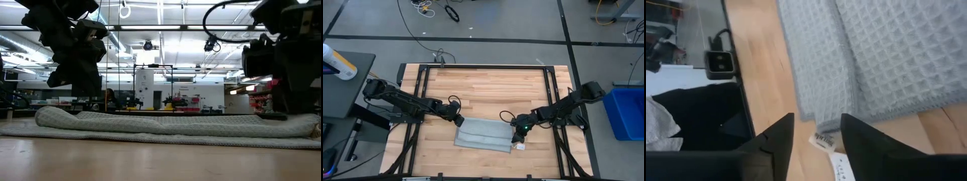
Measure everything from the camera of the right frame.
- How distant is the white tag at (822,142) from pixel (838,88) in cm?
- 5.9 cm
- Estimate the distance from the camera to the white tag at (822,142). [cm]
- 16.4 cm
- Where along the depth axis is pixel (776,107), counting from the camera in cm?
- 22.6 cm
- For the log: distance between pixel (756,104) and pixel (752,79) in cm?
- 4.3 cm
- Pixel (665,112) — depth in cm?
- 62.5 cm
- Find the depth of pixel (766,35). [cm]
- 22.8 cm
